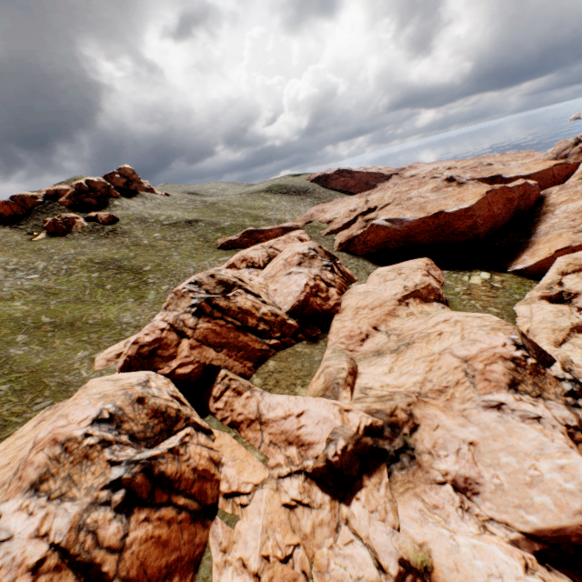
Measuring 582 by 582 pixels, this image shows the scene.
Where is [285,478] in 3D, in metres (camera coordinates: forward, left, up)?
(18.66, 0.38, -12.04)

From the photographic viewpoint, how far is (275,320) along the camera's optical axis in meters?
31.1

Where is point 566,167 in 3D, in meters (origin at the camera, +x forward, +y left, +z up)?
(63.88, -60.38, 27.05)

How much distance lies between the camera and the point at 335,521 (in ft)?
54.9

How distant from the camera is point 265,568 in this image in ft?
47.2

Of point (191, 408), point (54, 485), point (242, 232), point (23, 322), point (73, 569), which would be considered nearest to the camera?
point (73, 569)

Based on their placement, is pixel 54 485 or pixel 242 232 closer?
pixel 54 485

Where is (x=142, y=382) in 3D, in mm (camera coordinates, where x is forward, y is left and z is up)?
(20453, 10450, -6424)

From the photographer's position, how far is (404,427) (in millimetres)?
20234

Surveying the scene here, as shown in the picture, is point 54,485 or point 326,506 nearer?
point 54,485

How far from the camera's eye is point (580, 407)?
18266 mm

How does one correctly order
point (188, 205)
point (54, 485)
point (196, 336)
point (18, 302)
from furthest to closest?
point (188, 205)
point (18, 302)
point (196, 336)
point (54, 485)

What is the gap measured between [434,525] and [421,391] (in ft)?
26.9

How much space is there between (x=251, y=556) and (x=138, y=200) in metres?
74.0

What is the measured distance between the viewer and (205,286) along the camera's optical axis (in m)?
31.3

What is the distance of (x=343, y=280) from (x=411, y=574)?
95.4 ft

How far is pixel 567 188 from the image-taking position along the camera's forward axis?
54.4 meters

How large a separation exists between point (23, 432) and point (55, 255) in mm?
37356

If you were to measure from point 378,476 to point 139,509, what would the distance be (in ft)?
44.9

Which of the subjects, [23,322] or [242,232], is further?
[242,232]

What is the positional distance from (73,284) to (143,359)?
2525 centimetres

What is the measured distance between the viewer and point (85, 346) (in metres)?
30.0

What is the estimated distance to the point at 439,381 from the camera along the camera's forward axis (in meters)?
22.1
